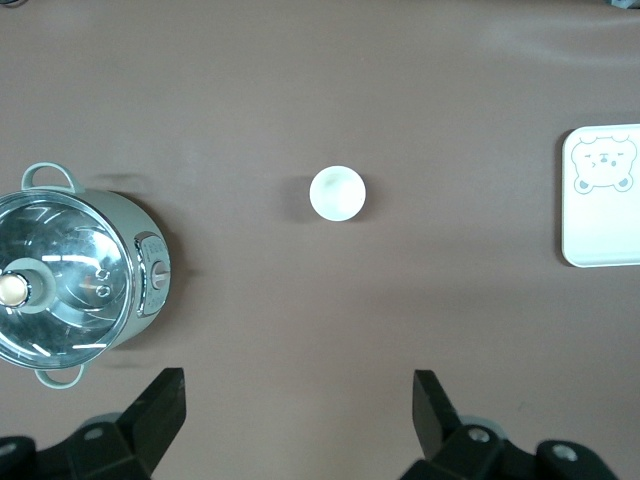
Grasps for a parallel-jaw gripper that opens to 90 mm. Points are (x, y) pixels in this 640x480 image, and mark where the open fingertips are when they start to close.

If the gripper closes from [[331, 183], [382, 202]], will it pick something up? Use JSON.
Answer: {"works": false, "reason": "finger_hits_object"}

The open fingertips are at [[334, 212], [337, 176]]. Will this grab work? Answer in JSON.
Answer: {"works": false, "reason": "too_narrow"}

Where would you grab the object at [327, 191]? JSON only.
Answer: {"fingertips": [[310, 180], [363, 208]]}

